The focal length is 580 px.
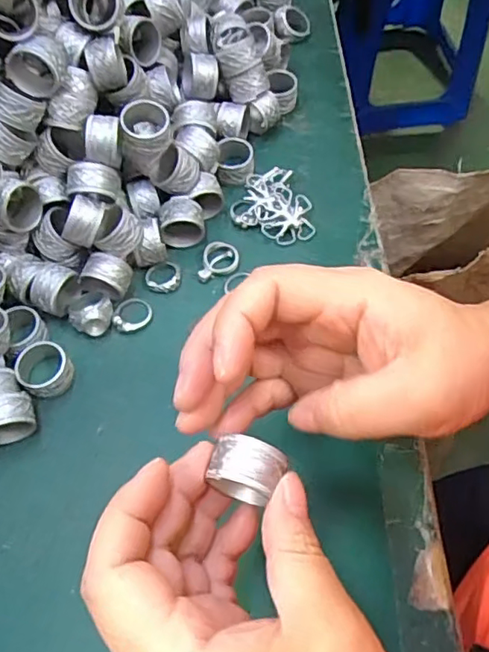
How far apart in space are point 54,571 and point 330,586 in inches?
6.32

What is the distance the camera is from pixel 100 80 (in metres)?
0.326

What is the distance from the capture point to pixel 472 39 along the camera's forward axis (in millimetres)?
1143

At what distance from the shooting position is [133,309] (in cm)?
33.7

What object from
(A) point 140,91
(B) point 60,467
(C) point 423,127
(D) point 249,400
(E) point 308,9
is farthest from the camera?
(C) point 423,127

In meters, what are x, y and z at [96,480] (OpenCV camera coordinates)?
(-0.076, 0.080, 0.297)

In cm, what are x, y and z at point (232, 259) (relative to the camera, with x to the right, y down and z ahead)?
(-0.7, -4.0, 35.2)

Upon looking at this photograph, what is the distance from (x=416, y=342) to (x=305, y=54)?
1.016 ft

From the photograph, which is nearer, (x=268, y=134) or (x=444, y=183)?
(x=268, y=134)

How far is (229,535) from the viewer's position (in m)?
0.221

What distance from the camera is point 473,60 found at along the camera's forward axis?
1175 mm

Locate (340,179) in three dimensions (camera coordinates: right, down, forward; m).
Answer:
(0.064, -0.098, 0.383)

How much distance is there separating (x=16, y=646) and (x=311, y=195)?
0.295 m

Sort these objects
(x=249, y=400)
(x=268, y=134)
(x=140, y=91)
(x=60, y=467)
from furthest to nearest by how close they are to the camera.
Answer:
(x=268, y=134) → (x=140, y=91) → (x=60, y=467) → (x=249, y=400)

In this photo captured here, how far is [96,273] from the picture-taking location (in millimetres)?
324

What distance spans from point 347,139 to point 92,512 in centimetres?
28.9

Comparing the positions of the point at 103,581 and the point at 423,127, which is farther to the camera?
the point at 423,127

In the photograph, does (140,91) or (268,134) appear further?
(268,134)

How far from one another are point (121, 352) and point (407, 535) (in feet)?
0.587

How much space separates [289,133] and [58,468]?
10.53 inches

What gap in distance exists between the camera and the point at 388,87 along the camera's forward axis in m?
1.374

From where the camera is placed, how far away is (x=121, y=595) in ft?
0.526

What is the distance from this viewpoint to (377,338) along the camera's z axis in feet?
0.696
